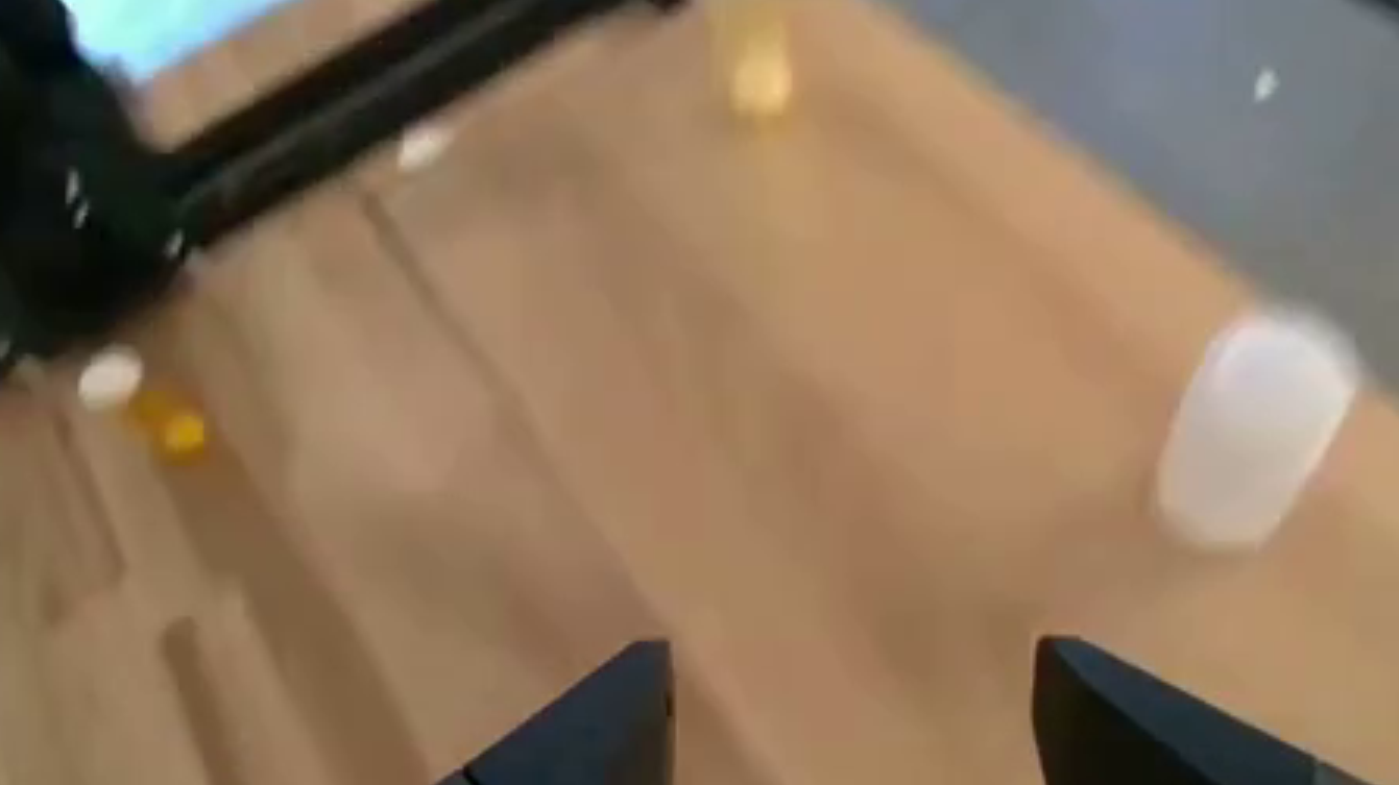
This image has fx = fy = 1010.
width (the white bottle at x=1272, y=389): 3 centimetres
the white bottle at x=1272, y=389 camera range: 22 centimetres
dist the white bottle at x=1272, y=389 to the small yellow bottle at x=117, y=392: 51 centimetres
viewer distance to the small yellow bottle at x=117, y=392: 49 centimetres
